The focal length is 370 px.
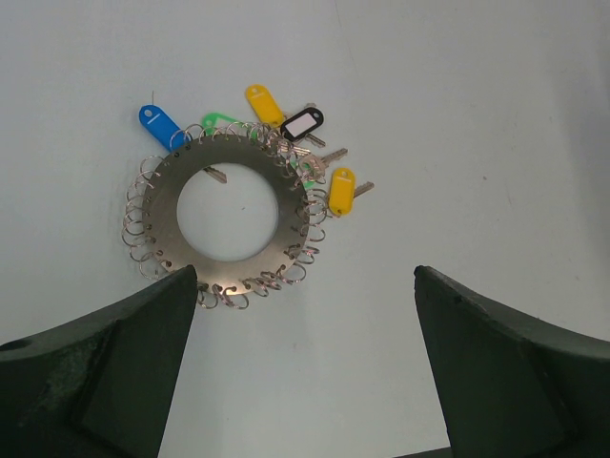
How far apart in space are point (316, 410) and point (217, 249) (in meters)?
0.154

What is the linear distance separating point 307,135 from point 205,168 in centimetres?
10.0

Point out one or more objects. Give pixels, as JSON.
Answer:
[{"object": "keyring", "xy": [230, 205]}]

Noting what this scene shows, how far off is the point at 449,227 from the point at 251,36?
271mm

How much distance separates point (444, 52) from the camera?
0.420 meters

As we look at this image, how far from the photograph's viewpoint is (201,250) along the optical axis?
12.05 inches

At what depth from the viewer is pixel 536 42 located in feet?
1.516

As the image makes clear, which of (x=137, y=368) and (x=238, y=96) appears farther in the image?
(x=238, y=96)

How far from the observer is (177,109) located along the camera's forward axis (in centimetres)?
32.7

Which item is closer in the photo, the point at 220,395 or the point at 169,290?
the point at 169,290

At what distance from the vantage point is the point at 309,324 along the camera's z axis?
314mm

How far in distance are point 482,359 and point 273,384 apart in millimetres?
235

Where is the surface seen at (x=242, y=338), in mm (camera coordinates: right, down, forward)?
(-53, 85, 299)

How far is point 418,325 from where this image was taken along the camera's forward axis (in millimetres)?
338

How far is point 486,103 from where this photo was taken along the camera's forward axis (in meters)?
0.418

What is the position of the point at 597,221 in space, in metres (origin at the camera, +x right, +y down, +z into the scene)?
(0.328, -0.011, 0.419)

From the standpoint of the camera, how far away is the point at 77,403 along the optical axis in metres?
0.074

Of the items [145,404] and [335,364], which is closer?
[145,404]
